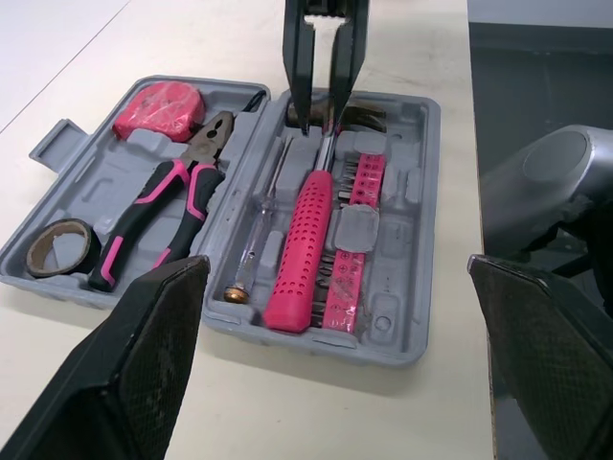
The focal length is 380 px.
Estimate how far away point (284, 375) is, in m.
0.185
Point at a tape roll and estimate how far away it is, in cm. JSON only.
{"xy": [34, 253], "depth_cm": 22.1}
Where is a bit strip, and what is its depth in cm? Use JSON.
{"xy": [353, 255], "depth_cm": 20.4}
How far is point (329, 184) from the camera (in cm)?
23.4
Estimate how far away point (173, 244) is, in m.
0.215
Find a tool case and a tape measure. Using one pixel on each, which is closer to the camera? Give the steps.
Tool case: pixel (389, 321), depth ≈ 19.2 cm
Tape measure: pixel (158, 111), depth ≈ 28.6 cm
Comparison: 19.2 < 28.6
Closer to the camera: tool case
